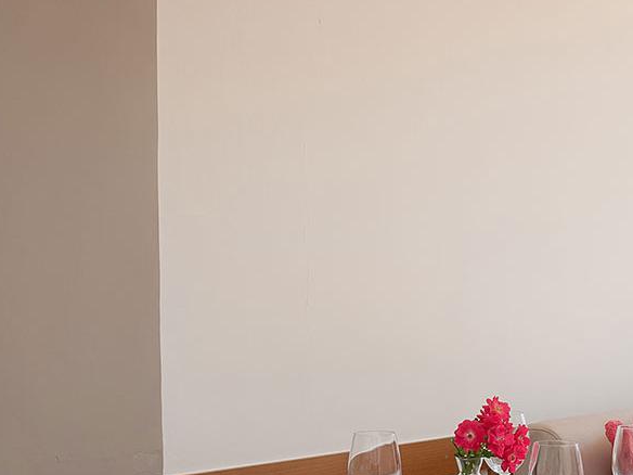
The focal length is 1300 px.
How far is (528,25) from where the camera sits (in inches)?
163

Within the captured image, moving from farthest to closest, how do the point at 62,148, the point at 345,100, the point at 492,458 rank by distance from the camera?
the point at 345,100 > the point at 62,148 > the point at 492,458

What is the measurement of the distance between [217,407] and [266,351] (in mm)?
205

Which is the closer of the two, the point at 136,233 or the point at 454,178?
the point at 136,233

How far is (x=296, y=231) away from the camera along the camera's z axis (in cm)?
347

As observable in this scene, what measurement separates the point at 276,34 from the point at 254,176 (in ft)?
1.25

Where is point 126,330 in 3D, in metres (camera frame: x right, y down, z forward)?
(-0.44, 0.22, 3.10)

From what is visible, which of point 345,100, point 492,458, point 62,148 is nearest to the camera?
point 492,458

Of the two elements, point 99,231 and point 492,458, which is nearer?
point 492,458

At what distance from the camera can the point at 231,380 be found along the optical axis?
3.32 metres

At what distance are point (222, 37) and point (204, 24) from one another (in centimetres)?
6

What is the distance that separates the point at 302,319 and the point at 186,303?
0.37 meters

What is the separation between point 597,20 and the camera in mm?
4384

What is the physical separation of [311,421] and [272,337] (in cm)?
26

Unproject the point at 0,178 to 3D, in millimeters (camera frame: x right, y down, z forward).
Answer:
(-671, -121, 2906)

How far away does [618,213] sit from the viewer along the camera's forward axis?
4.43 metres

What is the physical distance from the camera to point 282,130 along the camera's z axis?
11.4 feet

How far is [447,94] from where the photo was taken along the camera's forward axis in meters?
3.88

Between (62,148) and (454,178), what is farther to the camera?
(454,178)

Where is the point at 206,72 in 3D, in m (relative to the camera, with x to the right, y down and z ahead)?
(-0.26, -0.40, 3.31)

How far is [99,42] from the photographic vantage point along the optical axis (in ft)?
10.1

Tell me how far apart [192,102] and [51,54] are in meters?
0.39

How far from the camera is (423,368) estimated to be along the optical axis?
3741mm
